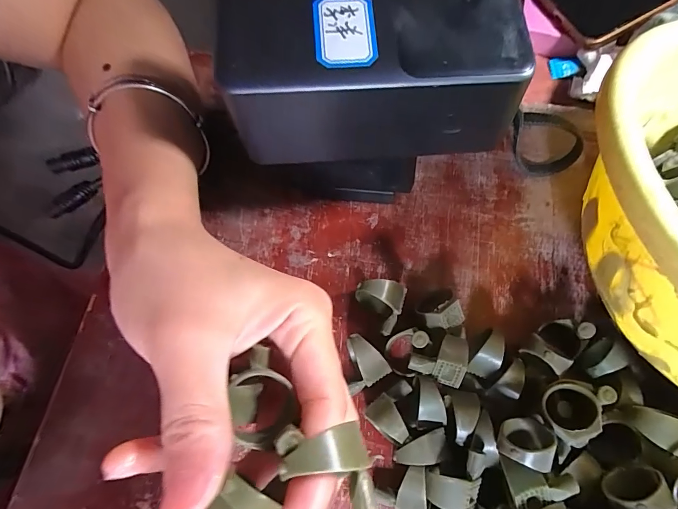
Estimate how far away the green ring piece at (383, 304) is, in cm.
20.7
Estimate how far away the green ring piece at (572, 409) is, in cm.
17.4
